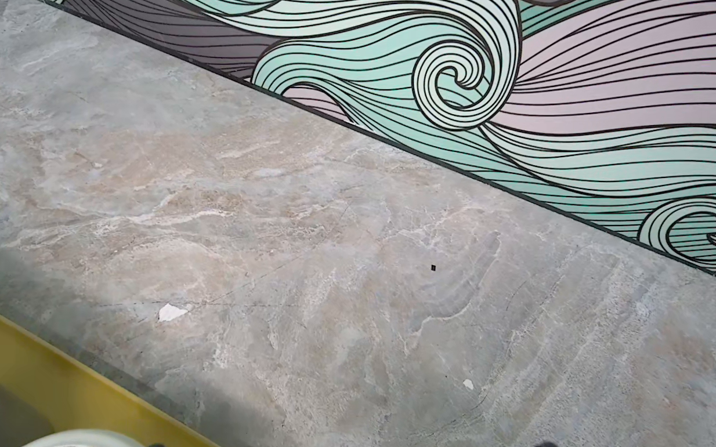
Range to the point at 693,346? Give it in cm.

I'd say 39 centimeters.

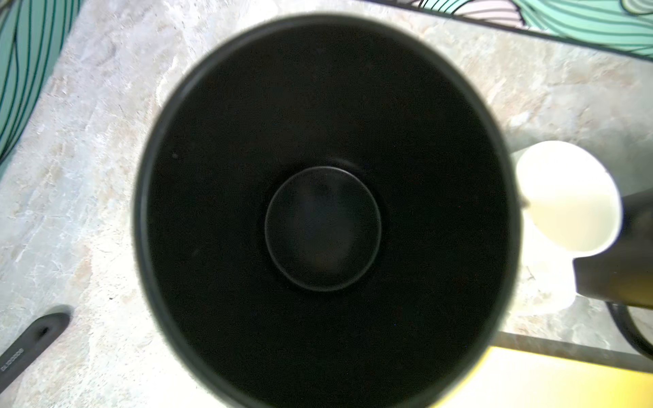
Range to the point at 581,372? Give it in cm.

I'd say 22 centimeters.

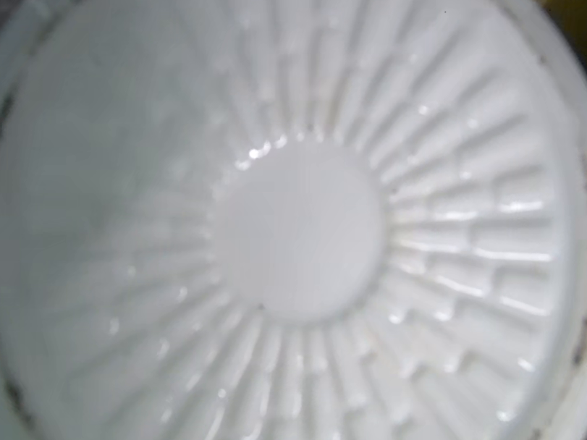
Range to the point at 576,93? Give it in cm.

I'd say 6 centimeters.

